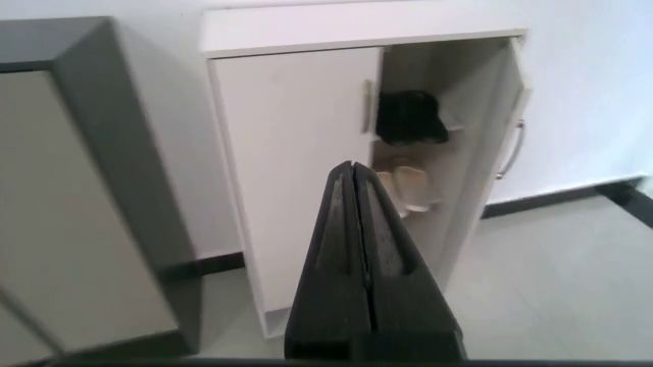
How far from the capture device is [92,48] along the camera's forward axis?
0.555m

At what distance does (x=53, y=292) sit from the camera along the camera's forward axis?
0.697 meters

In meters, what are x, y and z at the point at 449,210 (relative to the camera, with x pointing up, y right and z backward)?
(-0.059, 0.338, -0.914)

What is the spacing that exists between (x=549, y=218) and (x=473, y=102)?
96.4 centimetres

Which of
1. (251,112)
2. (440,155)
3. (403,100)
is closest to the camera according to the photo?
(251,112)

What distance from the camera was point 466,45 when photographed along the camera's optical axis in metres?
0.752

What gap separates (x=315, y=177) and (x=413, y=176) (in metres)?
0.364

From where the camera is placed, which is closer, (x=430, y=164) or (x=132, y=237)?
(x=132, y=237)

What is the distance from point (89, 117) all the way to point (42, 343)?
24.82 inches

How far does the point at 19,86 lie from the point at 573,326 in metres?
1.548

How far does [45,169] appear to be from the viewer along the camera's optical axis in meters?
0.530

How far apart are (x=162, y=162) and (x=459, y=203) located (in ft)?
2.552

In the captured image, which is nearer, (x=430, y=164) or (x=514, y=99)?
(x=514, y=99)

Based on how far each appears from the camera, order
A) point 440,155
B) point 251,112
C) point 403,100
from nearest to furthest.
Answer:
point 251,112
point 403,100
point 440,155

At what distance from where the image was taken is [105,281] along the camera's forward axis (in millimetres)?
708

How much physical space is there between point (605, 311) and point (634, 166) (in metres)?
0.562

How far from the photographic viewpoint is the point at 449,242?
921mm

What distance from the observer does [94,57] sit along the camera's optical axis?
55.7 cm

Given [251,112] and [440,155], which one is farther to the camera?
[440,155]

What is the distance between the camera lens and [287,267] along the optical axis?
78.1 centimetres

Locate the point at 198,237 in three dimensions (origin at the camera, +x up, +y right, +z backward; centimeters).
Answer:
(-14.8, -39.4, -102.4)

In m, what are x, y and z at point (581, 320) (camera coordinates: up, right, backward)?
(-0.451, 0.874, -1.135)

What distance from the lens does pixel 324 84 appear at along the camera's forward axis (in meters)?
0.530
